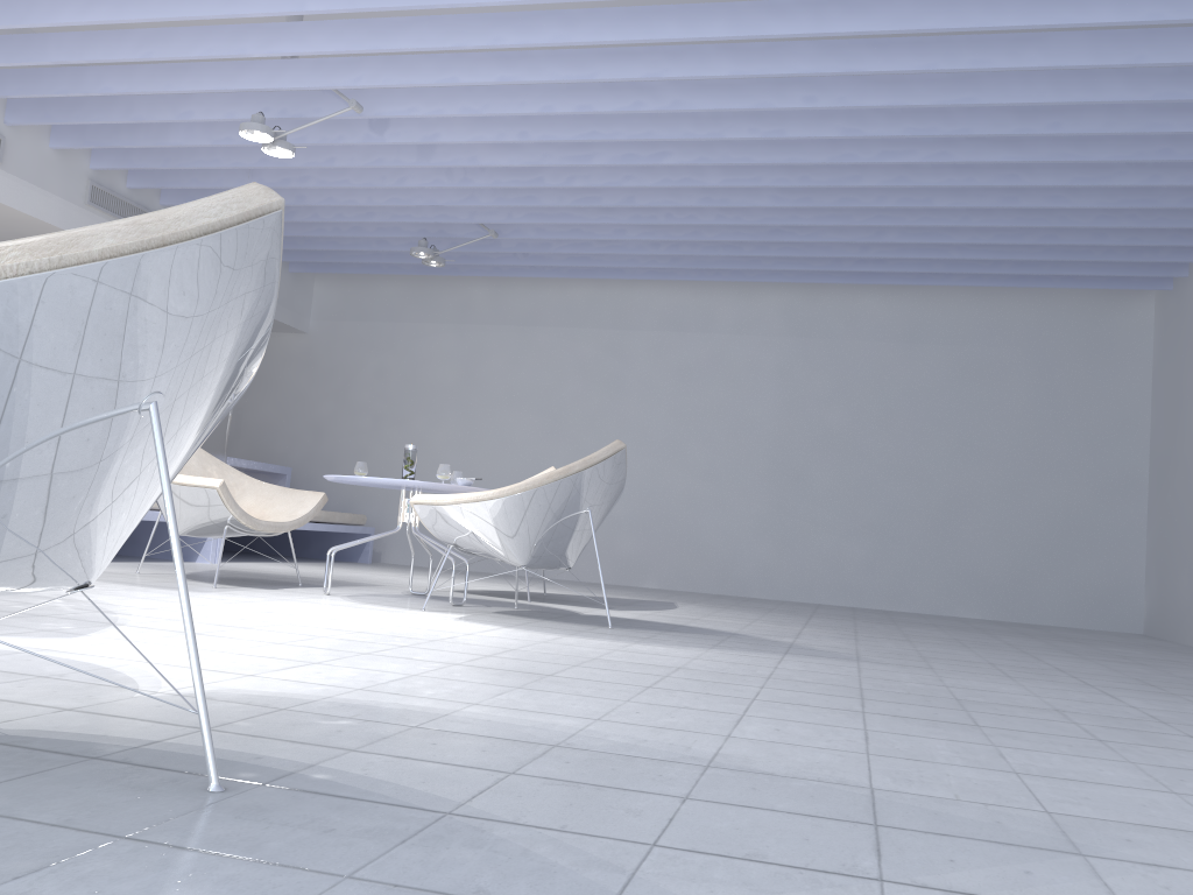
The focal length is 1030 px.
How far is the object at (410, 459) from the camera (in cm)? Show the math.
Opposite edges: (411, 443), (408, 479)
Real size ≈ 17.3 cm
Size in the image = √((411 - 408)² + (479 - 443)²) = 36 px
Distance from the camera = focal length · real size / size in the image = 1030 · 17.3 / 36 = 495.0 cm
